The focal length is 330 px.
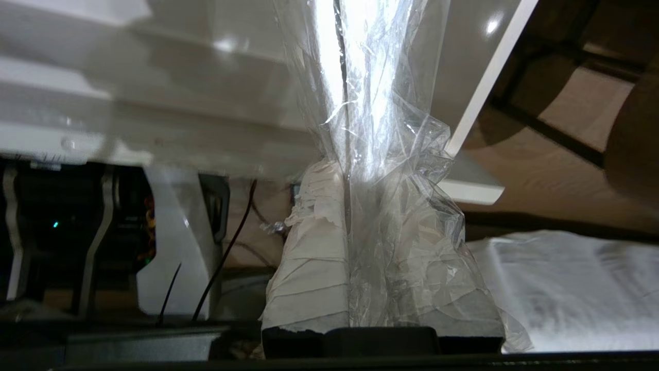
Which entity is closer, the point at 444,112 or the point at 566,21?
the point at 444,112

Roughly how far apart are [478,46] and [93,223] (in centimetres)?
70.3

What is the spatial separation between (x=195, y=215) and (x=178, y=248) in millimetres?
81

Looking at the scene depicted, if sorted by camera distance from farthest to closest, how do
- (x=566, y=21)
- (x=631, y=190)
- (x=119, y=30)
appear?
(x=566, y=21), (x=631, y=190), (x=119, y=30)

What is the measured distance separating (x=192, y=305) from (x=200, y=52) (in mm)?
566

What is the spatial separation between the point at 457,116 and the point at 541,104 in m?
0.914

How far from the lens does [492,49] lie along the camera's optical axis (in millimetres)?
287

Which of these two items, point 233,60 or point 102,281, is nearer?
point 233,60

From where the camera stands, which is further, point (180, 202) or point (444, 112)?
point (180, 202)

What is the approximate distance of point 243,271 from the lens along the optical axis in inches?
41.75

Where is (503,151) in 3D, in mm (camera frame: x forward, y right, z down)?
(1126, 589, -121)

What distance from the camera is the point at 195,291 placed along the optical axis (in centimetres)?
70.7

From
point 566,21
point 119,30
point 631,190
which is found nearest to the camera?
point 119,30

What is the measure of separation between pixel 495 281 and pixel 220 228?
2.163 ft

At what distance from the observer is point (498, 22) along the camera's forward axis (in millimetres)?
281

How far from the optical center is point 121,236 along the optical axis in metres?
0.646

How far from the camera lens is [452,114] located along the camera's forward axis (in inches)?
12.87

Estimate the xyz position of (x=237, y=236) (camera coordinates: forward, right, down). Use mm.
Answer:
(1004, -286, 150)

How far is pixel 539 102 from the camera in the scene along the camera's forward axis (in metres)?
1.029

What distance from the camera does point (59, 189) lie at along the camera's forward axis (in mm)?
598

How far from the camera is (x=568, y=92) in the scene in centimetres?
104.2

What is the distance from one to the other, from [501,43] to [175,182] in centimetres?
55.3

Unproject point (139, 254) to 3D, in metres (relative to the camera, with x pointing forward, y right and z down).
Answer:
(0.664, -0.387, 0.136)
